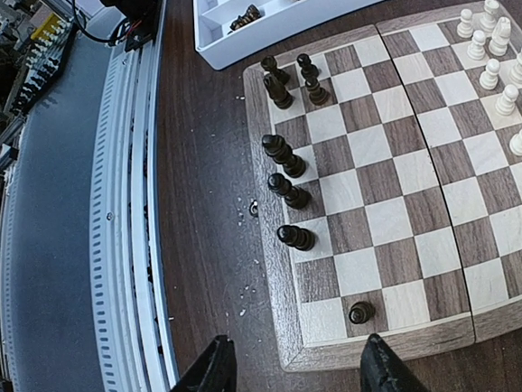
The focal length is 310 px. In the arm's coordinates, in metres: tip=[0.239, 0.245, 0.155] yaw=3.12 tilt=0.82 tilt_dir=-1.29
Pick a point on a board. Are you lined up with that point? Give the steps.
Board: pixel (387, 179)
Spot straight below the gripper: (348, 320)
Gap right in the image ~ 0.035 m
Gap up in the image ~ 0.100 m
Image right, in the arm's axes = (cos(yaw), sin(yaw)) = (cos(3.12), sin(3.12)) = (-1.000, 0.022)
Image up, in the arm's axes = (-sin(yaw), cos(yaw)) = (-0.022, -1.000)
Move = gap right * image right + gap up * image up = 0.035 * (-1.000, 0.022) + 0.100 * (-0.022, -1.000) = (-0.037, -0.099) m
New position = tip + move = (0.239, 0.245) + (-0.037, -0.099) = (0.202, 0.146) m
Length of the move = sqrt((-0.037)**2 + (-0.099)**2) = 0.106 m
Lined up (within 0.02 m)? 0.106 >= 0.02, so no
